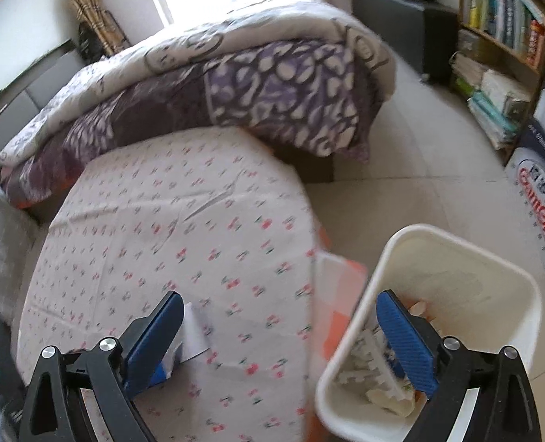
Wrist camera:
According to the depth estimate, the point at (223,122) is 44 cm from the camera.
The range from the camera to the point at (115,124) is 46 cm.
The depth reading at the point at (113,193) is 38 cm.
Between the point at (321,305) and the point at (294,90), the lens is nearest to the point at (321,305).
